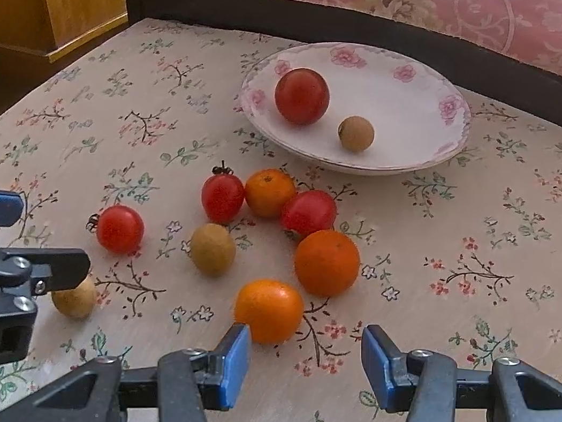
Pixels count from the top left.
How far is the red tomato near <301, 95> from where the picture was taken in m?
0.277 meters
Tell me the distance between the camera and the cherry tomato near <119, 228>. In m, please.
0.212 meters
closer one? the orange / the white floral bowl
the orange
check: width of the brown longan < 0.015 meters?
no
